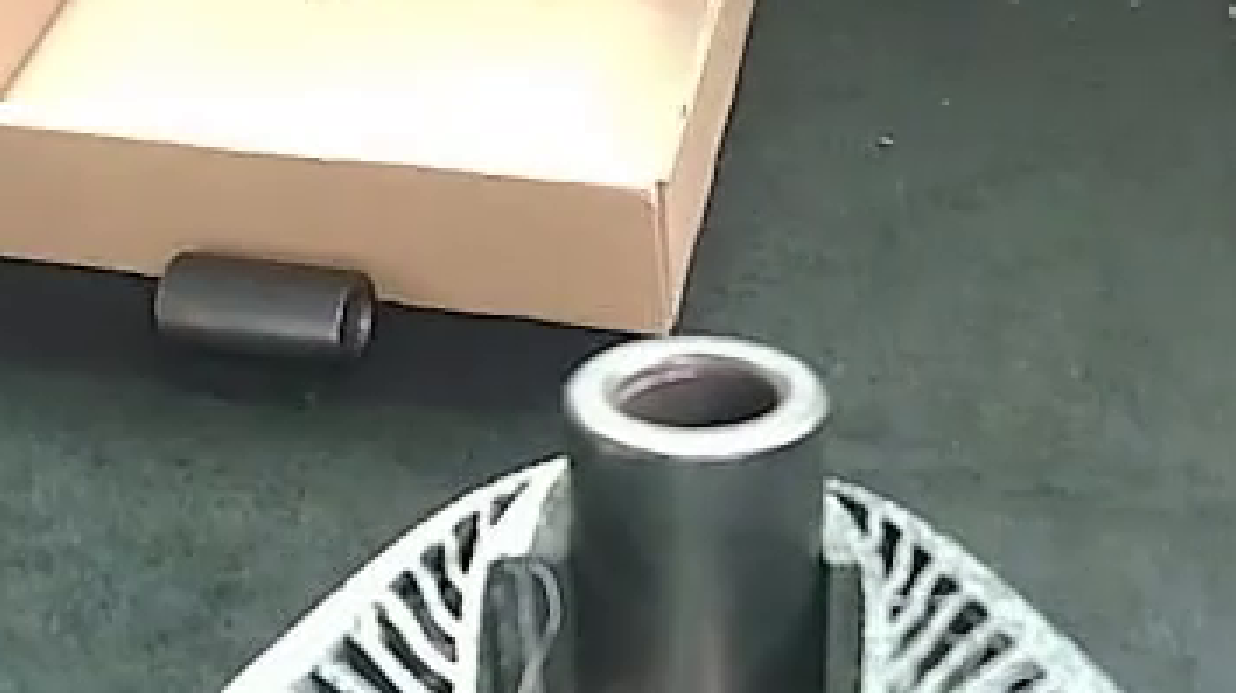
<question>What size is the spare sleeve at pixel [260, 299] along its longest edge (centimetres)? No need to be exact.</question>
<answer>About 4 cm</answer>
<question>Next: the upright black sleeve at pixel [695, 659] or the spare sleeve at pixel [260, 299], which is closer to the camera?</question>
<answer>The upright black sleeve</answer>
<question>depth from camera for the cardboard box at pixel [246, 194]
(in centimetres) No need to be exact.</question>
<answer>About 28 cm</answer>
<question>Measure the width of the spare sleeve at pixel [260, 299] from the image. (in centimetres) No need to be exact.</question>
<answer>About 2 cm</answer>
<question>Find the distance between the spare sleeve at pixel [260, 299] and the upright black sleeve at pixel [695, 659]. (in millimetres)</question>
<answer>About 194 mm</answer>
